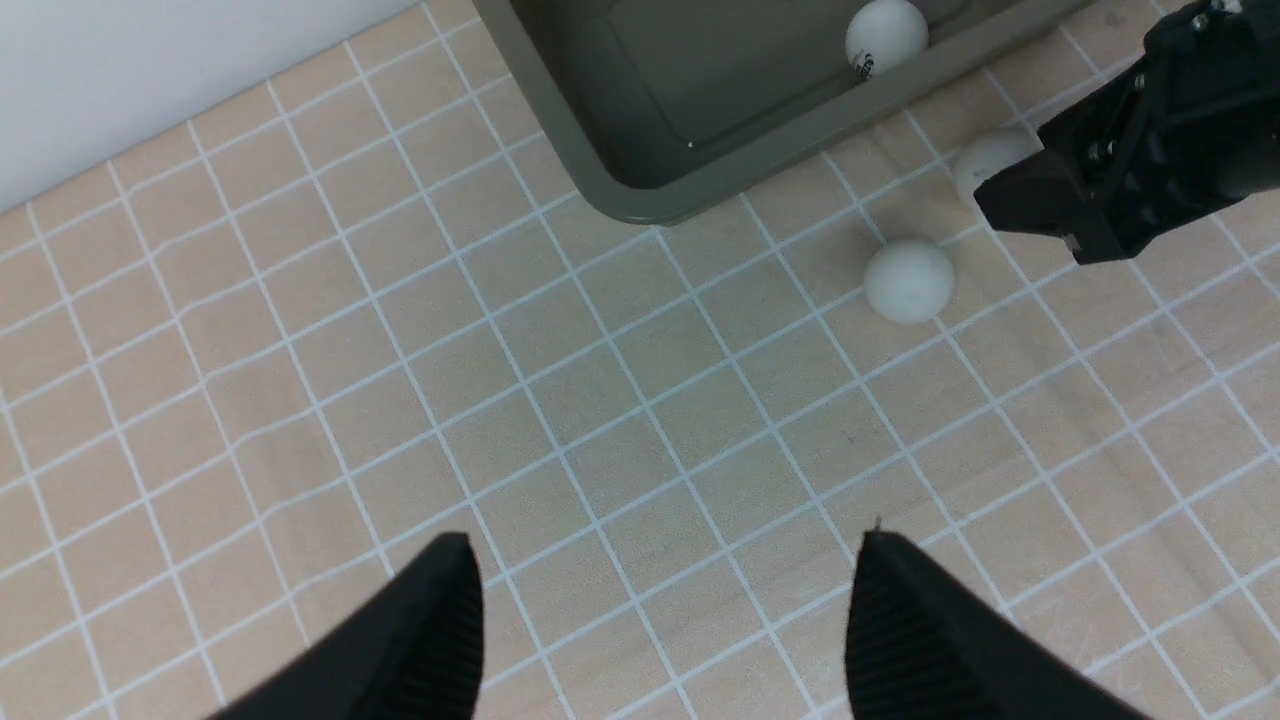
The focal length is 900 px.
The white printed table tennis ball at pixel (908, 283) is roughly 3.9 cm across.
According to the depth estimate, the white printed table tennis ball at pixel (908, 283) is 40.6 cm from the camera.
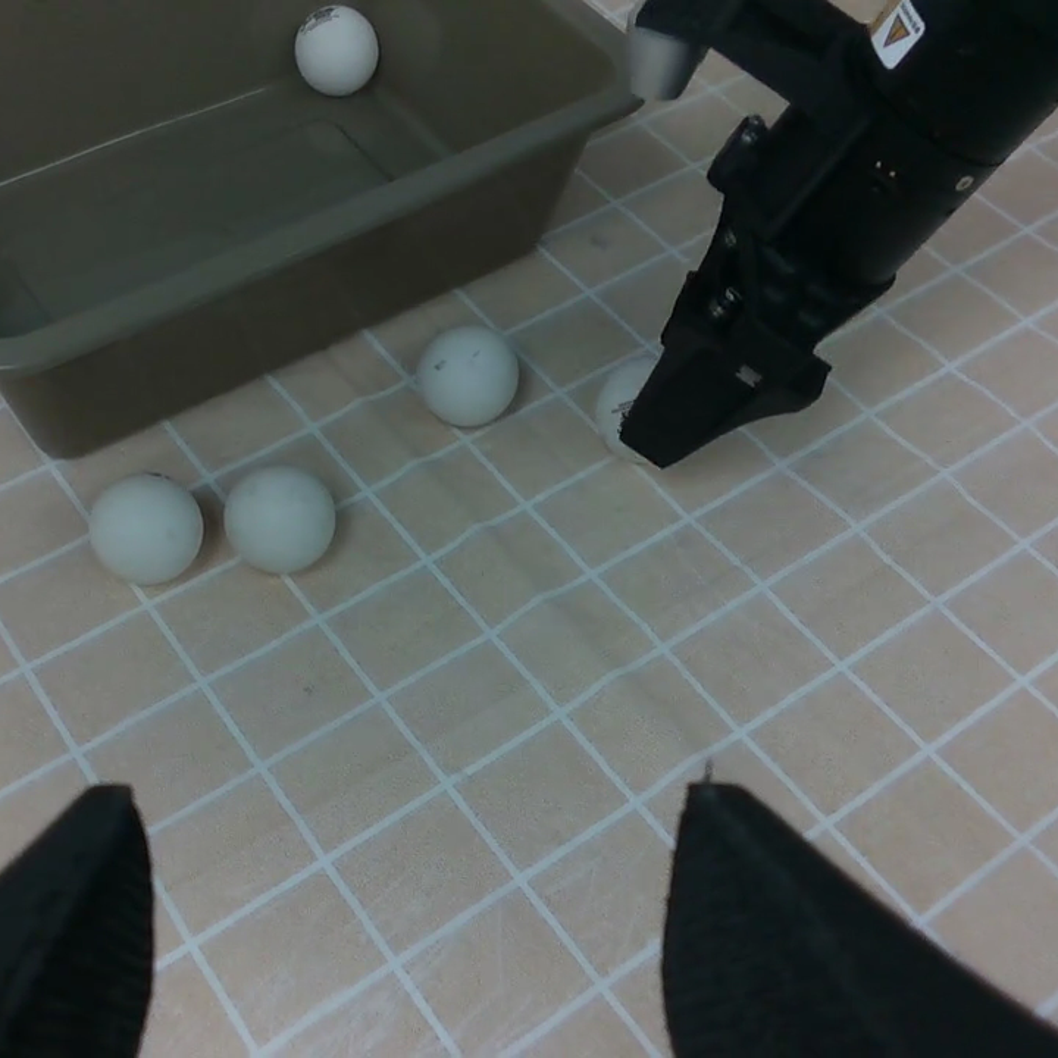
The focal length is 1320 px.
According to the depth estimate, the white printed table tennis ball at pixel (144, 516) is 45.7 cm from the camera.
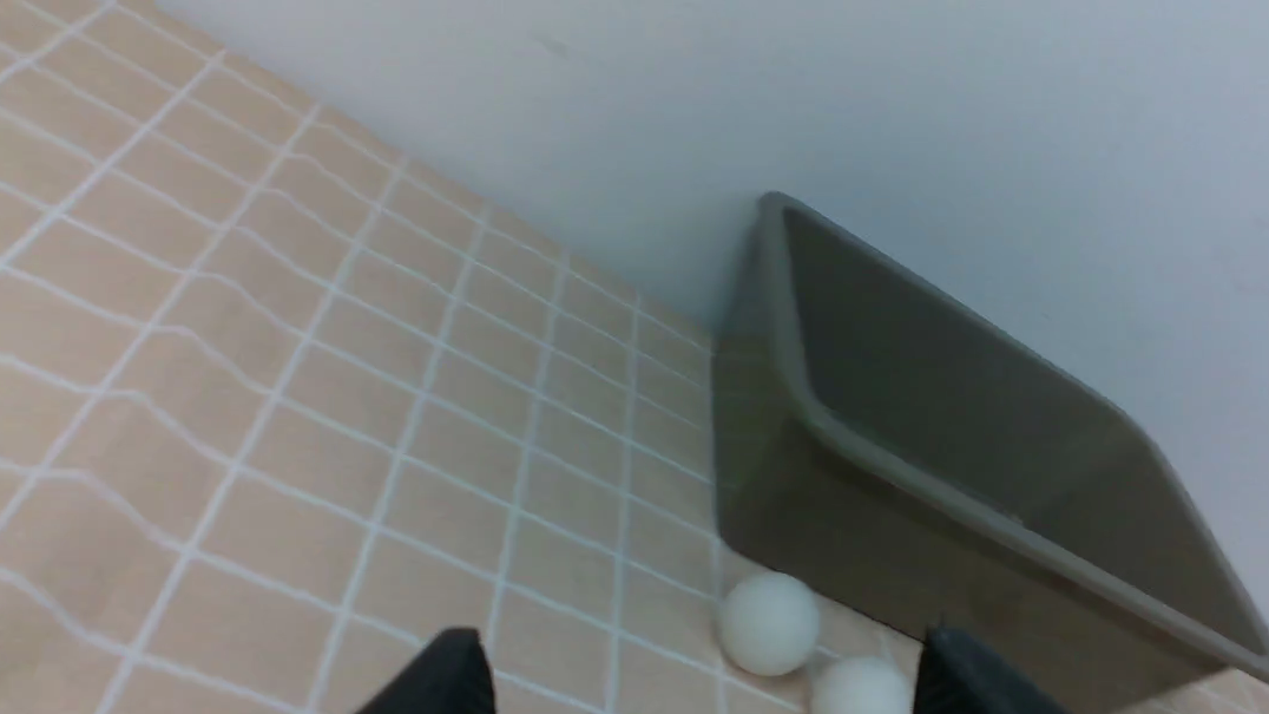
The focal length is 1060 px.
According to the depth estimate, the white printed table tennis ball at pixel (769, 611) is 40.4 cm from the camera.
